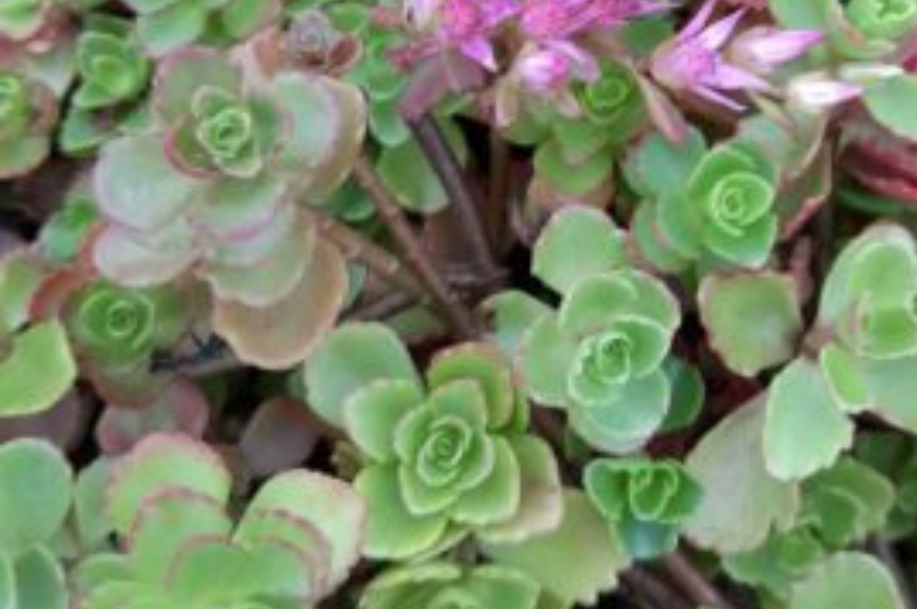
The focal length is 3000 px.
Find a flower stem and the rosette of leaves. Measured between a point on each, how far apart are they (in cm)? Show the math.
Flower stem: pixel (412, 248), depth ≈ 28.4 cm
Rosette of leaves: pixel (234, 196), depth ≈ 26.6 cm
Gap across the image ≈ 1.6 cm
Depth gap = 28.4 - 26.6 = 1.8 cm
Distance = sqrt(gap across the image^2 + depth gap^2) = sqrt(1.6^2 + 1.8^2) = 2.4 cm
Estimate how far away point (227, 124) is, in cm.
26.3
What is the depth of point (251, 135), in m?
0.264
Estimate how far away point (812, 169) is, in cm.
28.5
